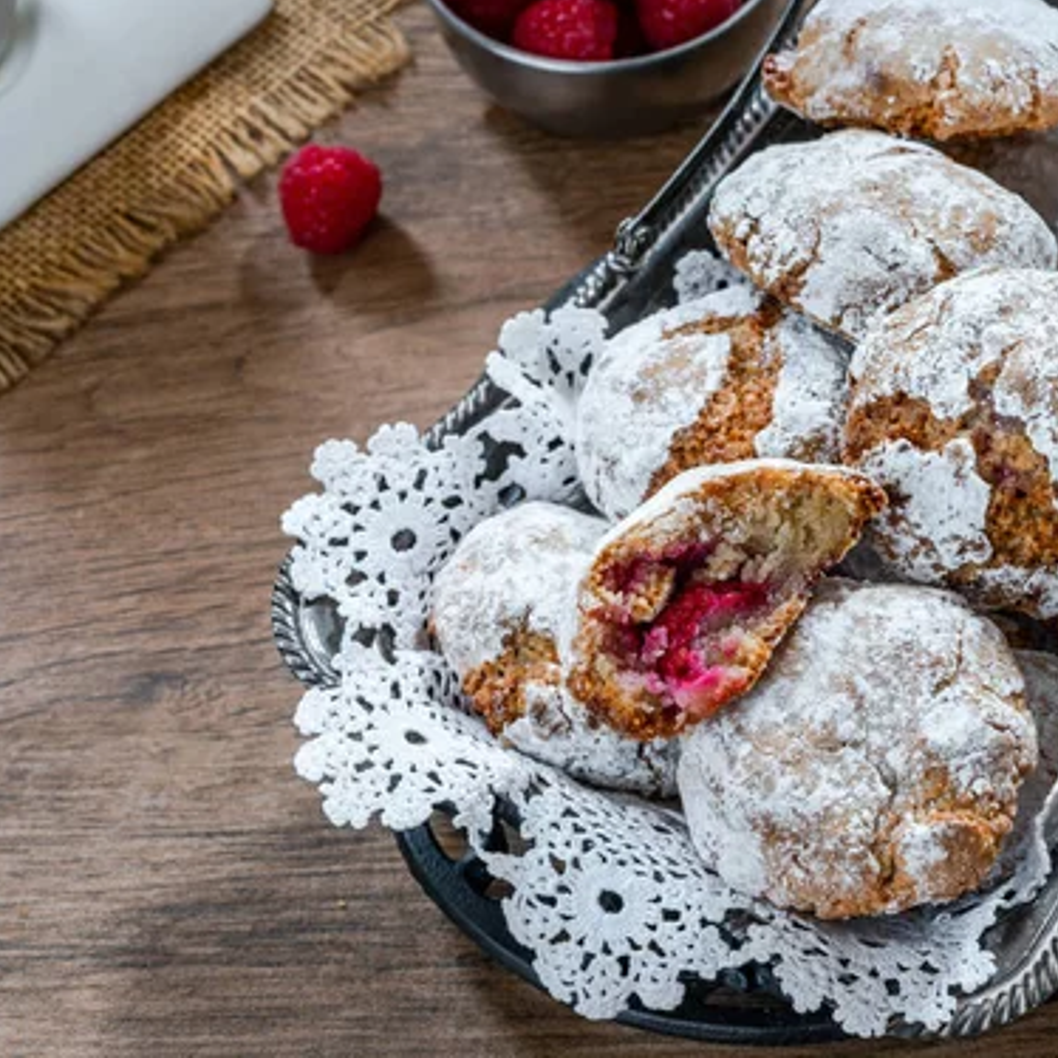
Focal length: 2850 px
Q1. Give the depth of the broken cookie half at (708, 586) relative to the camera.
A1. 49.0 centimetres

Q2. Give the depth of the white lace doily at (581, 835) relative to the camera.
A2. 50.4 centimetres

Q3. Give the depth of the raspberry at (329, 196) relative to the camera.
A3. 64.9 centimetres

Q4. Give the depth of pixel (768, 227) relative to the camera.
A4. 52.9 centimetres

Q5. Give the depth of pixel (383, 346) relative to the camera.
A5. 64.9 centimetres

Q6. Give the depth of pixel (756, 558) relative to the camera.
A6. 49.1 centimetres

